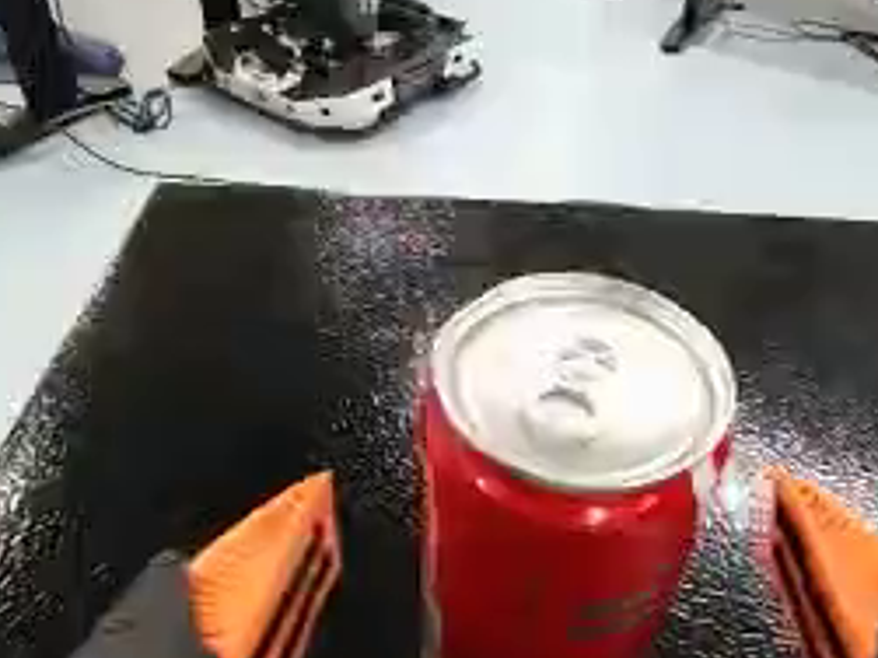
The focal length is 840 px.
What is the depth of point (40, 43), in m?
1.791
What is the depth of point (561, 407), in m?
0.152
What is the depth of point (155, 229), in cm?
34.7
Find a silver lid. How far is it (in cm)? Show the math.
Location: (575, 379)
Edges: (435, 383), (732, 383)
Apparent size = 732 − 435 = 297 px
Actual size ≈ 5.6 cm
Depth = focal length × actual size ÷ apparent size = 840 × 5.6 ÷ 297 = 15.8 cm
